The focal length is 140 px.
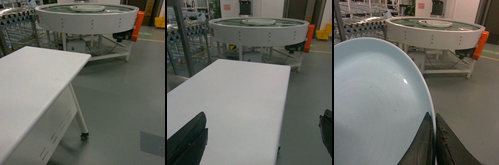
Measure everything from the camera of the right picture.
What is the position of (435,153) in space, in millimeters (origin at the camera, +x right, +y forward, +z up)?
(14, 101, -52)

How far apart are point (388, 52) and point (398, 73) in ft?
0.083

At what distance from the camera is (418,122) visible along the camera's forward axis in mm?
105

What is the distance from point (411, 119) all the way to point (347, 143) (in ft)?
0.207

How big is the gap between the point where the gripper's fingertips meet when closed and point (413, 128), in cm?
1.8

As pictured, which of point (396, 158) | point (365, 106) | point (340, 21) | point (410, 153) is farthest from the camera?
point (340, 21)

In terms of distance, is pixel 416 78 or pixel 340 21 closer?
pixel 416 78

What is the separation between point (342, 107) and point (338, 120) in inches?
0.53

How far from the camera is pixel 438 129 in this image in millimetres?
77

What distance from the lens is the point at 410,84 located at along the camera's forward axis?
121mm

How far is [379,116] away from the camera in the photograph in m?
0.120

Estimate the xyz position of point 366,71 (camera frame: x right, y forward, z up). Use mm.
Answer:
(-51, 142, 11)

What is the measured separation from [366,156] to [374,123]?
0.027m

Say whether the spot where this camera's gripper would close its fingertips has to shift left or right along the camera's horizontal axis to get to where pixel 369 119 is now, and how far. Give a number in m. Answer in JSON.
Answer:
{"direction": "left", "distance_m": 0.053}

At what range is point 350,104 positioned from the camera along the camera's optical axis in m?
0.135

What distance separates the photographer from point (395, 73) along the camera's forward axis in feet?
0.428

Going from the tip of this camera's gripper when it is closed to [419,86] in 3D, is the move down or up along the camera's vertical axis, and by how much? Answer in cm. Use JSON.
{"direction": "up", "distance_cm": 2.2}

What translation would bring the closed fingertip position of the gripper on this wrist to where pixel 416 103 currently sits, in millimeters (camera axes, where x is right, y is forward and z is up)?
(-11, 12, 8)

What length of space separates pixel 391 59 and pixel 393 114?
5.2 cm

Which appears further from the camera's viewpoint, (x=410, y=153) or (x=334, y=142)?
(x=334, y=142)

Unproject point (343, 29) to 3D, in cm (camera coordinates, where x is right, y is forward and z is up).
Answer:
(-65.0, 125.0, 47.5)

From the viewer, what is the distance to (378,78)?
0.134m

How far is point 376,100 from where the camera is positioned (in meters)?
0.126

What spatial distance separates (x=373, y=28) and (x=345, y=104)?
98.52 inches

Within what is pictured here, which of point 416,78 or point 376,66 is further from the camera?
point 376,66

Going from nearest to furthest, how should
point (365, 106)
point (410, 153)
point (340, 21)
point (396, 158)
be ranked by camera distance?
1. point (410, 153)
2. point (396, 158)
3. point (365, 106)
4. point (340, 21)

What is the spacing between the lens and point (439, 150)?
77 mm
